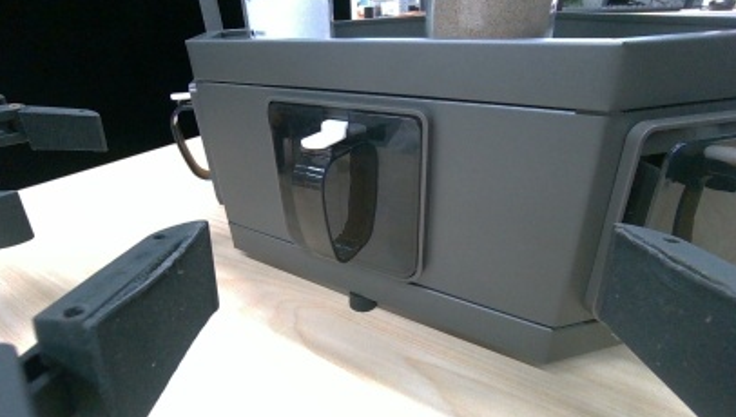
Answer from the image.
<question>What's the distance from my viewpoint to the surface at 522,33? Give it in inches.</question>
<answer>Somewhere near 6.4 inches.</answer>
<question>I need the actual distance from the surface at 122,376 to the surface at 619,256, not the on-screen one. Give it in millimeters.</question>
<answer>The distance is about 96 millimeters.</answer>
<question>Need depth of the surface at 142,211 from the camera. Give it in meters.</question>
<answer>I'd say 0.334 meters.</answer>
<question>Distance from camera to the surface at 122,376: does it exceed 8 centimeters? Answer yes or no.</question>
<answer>no</answer>
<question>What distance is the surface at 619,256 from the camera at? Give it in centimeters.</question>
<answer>Around 8.3 centimeters.</answer>
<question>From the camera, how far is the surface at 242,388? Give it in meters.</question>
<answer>About 0.172 meters.</answer>
